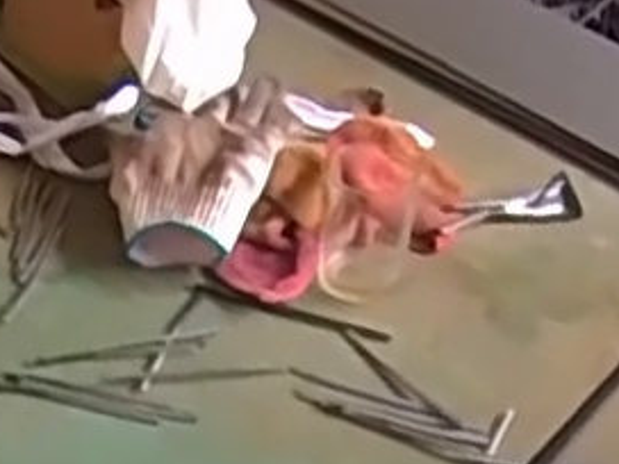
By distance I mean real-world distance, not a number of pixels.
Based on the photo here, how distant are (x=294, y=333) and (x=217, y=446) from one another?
0.109 metres

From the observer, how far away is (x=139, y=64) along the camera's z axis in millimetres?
948

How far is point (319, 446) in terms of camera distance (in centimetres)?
73.3

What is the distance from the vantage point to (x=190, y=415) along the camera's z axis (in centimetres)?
74.1

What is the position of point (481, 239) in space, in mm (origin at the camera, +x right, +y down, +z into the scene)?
(111, 5, 902)

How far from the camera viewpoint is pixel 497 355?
81.0 cm

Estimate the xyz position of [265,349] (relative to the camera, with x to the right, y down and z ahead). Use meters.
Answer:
(-0.026, 0.068, 0.798)

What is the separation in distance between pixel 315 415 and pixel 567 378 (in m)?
0.156

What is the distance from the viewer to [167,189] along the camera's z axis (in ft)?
2.798

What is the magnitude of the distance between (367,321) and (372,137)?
0.481 ft

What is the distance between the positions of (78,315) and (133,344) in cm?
4.2

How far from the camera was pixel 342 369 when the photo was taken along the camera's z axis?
78.7 centimetres

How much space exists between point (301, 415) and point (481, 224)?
9.10 inches

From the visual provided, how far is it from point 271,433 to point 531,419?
142 mm

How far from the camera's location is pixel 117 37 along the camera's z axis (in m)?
0.943

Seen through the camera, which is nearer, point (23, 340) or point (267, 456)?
point (267, 456)

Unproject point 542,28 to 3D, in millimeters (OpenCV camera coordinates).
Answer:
(190, -166, 1150)

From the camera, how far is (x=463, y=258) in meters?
0.874

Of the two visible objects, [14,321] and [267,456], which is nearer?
[267,456]

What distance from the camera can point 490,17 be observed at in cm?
116.9
